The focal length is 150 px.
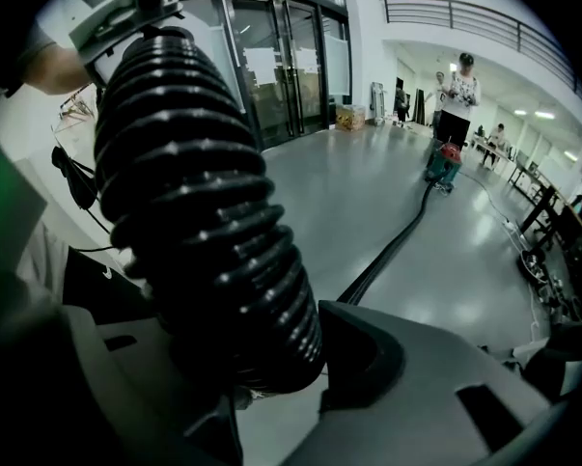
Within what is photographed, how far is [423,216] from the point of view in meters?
0.976

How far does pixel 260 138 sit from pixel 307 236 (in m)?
1.923

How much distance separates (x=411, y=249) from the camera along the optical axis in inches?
32.35

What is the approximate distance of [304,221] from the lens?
1101 millimetres

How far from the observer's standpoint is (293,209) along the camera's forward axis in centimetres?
119.6

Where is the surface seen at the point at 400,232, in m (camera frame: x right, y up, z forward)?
(0.791, 0.004, 0.924)

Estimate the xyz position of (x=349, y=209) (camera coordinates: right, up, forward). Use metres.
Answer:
(0.475, 0.186, 1.126)

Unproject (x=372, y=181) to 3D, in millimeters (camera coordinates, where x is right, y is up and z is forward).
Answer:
(836, 523, 1351)

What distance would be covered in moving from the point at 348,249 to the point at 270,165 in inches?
59.16

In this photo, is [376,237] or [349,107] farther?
[349,107]

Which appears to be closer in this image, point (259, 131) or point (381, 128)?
point (259, 131)

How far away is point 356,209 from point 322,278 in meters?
0.647

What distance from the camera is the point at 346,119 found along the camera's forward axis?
8.059 feet

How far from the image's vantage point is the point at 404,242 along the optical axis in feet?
2.816

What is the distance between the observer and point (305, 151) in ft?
6.569

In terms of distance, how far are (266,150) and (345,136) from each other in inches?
60.39

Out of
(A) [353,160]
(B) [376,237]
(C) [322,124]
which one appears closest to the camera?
(B) [376,237]

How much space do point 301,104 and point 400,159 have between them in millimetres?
1858

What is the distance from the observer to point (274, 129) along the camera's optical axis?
2106mm

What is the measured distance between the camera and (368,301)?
2.219ft

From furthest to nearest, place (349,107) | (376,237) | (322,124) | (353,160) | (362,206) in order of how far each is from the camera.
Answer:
1. (322,124)
2. (349,107)
3. (353,160)
4. (362,206)
5. (376,237)

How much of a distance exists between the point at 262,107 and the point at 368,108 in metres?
2.851

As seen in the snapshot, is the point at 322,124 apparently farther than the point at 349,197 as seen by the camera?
Yes
